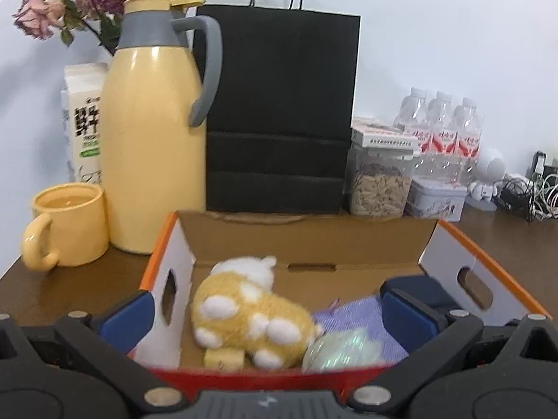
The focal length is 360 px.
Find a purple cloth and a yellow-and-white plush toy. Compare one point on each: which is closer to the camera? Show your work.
Purple cloth: at (360, 311), depth ≈ 33.5 cm
Yellow-and-white plush toy: at (252, 316), depth ≈ 26.0 cm
Comparison: 26.0 < 33.5
Closer to the camera: yellow-and-white plush toy
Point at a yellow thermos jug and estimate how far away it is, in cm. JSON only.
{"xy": [152, 134], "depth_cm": 38.0}
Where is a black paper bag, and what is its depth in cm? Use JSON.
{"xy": [279, 110], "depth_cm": 53.1}
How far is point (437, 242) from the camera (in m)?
0.410
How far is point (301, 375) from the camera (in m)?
0.185
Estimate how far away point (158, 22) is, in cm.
35.7
